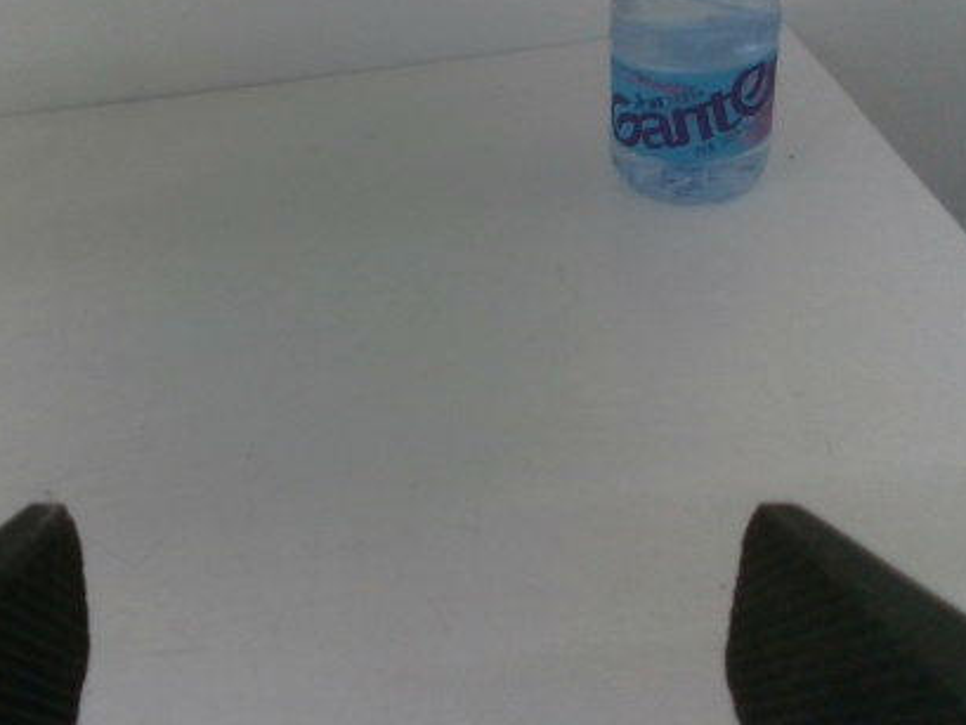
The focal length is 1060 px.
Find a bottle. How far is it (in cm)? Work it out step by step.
Pixel: (695, 15)
Edge pixels: (612, 38), (778, 38)
Span in pixels = 778 - 612 = 166 px
Real span ≈ 6.3 cm
Depth = focal length * real span / span in pixels = 1060 * 6.3 / 166 = 40.2 cm
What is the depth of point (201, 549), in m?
0.325
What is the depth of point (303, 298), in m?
0.430
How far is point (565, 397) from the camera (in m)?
0.359
